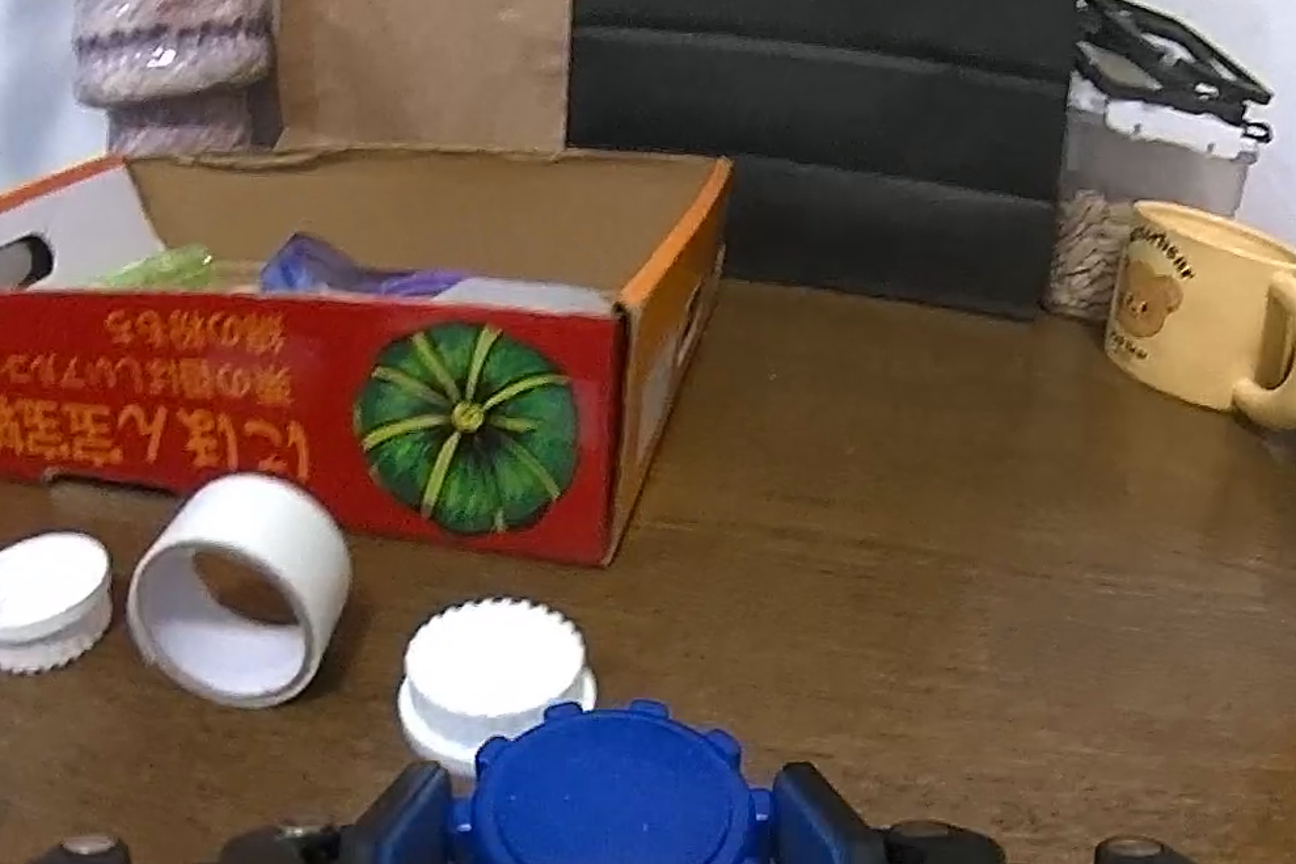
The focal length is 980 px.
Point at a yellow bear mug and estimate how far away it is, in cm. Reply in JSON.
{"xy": [1202, 323], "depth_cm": 36.8}
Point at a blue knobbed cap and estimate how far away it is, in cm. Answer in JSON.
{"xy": [612, 827], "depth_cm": 13.3}
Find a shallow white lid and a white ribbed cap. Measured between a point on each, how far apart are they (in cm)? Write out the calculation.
Shallow white lid: pixel (36, 598), depth ~ 20.8 cm
White ribbed cap: pixel (494, 670), depth ~ 19.5 cm
Gap across the image ~ 11.8 cm
Depth gap = 20.8 - 19.5 = 1.3 cm
Distance = sqrt(gap across the image**2 + depth gap**2) = sqrt(11.8**2 + 1.3**2) = 11.9 cm
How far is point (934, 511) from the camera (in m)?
0.29
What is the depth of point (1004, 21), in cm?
39.2
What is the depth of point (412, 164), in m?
0.43
